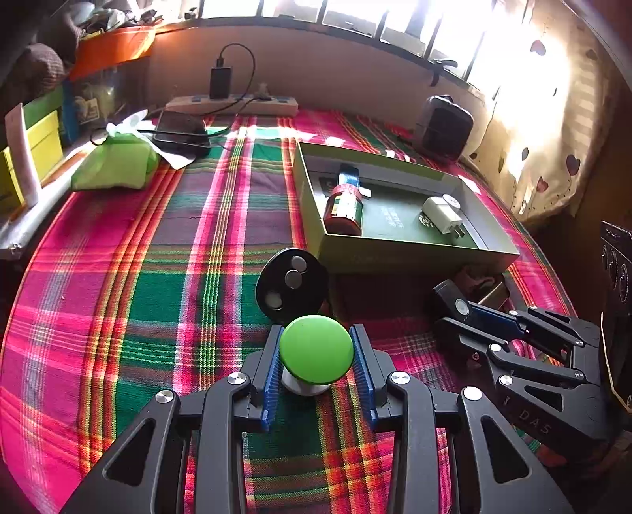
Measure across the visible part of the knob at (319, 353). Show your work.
Real size ≈ 3.2 cm
Endpoints: (280, 357), (353, 351)
Size in the image = √((353 − 280)² + (357 − 351)²) = 73 px
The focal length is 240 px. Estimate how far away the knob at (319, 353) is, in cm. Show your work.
Depth = focal length × real size ÷ size in the image = 240 × 3.2 ÷ 73 = 10.5 cm
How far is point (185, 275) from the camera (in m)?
0.147
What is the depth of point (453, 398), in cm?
6.8
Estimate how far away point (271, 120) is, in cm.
35.8
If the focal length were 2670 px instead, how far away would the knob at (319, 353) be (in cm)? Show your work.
Depth = focal length × real size ÷ size in the image = 2670 × 3.2 ÷ 73 = 117.0 cm
